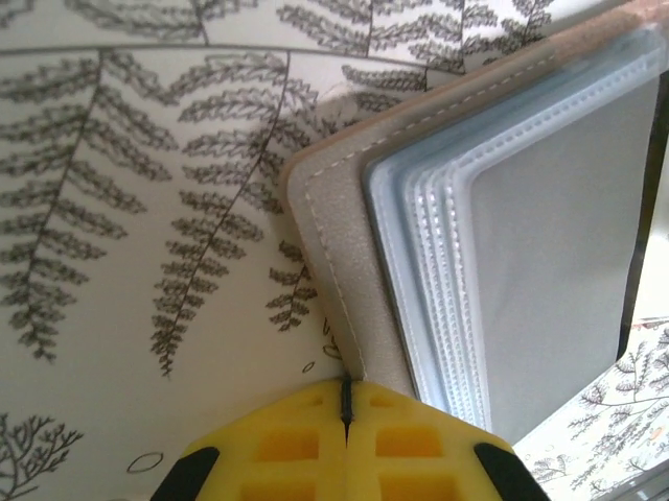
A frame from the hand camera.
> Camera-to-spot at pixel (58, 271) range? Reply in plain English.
The spot at pixel (58, 271) is at a depth of 5.7 cm.
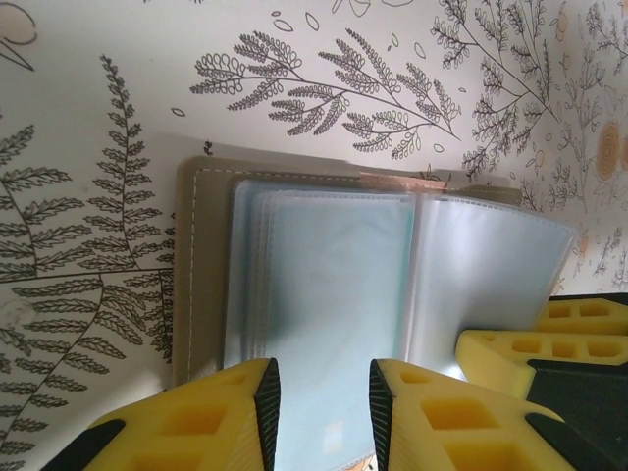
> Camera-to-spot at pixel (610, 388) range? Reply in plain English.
The spot at pixel (610, 388) is at a depth of 11.8 cm.
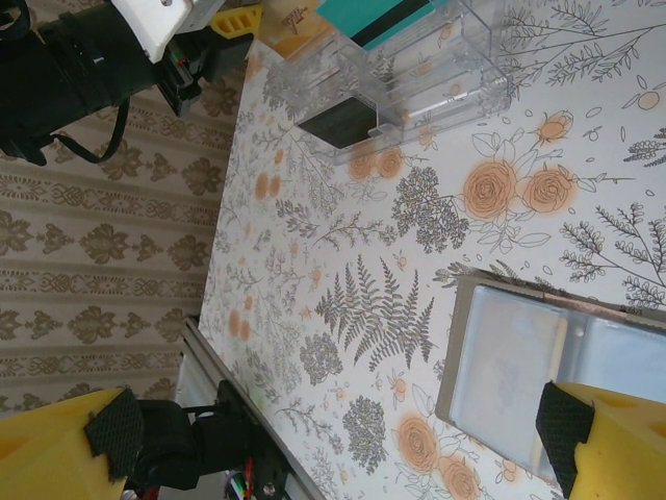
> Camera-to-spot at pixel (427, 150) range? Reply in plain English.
The spot at pixel (427, 150) is at a depth of 32.7 cm.
